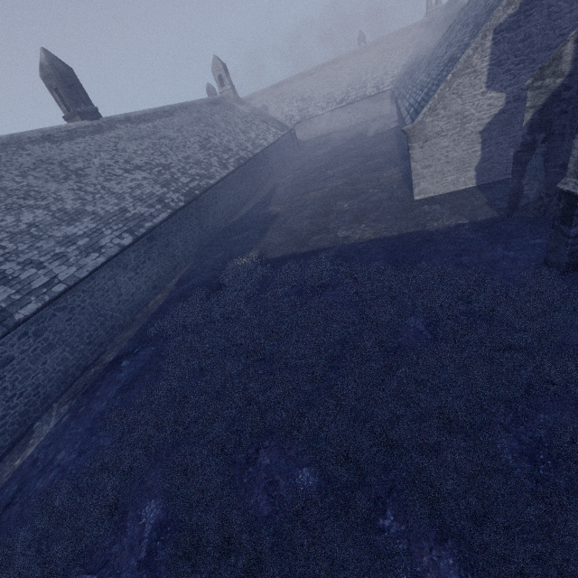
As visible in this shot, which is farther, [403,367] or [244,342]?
[244,342]

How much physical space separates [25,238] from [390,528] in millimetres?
15100

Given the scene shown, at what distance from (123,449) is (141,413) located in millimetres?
889

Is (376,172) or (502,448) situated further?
(376,172)

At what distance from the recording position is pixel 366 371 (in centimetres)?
657

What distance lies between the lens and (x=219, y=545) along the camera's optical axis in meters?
4.81

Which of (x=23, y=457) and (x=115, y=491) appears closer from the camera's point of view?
(x=115, y=491)

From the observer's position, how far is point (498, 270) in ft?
27.3

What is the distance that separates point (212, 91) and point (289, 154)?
27.1m

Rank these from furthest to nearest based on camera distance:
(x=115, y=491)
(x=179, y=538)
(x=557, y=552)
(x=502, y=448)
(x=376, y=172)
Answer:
(x=376, y=172), (x=115, y=491), (x=179, y=538), (x=502, y=448), (x=557, y=552)

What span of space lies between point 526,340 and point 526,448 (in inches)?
86.6

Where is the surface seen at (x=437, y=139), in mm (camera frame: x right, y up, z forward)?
(6426, 6465, 12500)

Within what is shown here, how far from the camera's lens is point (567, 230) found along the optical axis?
22.5 ft

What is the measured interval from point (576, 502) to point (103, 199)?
1881 cm

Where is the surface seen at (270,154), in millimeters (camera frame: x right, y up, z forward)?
(-1983, 14364, 30953)

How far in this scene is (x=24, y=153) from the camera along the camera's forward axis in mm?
14992

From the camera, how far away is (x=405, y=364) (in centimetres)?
650

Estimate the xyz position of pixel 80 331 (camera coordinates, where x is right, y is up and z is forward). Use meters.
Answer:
(-8.14, -1.68, 11.30)

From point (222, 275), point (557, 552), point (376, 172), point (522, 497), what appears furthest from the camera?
point (376, 172)

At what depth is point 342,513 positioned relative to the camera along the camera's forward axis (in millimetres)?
4609

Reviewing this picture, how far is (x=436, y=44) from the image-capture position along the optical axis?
21.3m

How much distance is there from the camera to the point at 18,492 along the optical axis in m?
7.41

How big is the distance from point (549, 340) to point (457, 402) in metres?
2.34
